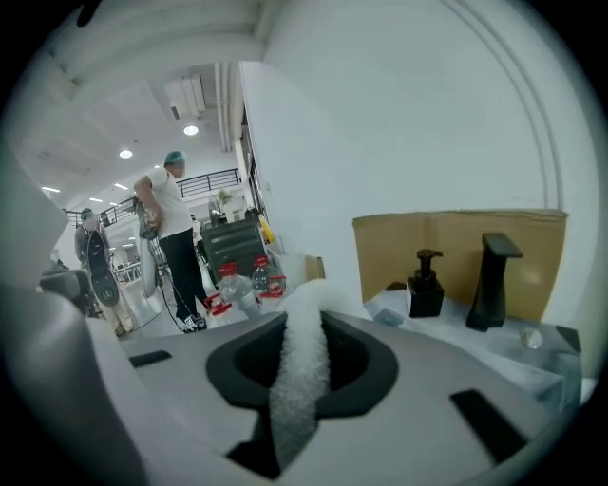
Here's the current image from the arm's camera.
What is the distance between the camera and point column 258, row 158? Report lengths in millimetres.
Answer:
approximately 1731 mm
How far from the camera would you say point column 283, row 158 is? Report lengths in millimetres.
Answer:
approximately 1022 mm
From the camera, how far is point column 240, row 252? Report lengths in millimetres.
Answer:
approximately 1127 mm
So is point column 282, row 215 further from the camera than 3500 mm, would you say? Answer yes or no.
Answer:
no
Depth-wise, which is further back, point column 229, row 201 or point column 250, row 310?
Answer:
point column 229, row 201
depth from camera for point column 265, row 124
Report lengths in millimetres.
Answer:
approximately 1184 mm
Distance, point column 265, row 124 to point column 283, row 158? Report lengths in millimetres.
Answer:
approximately 595 mm
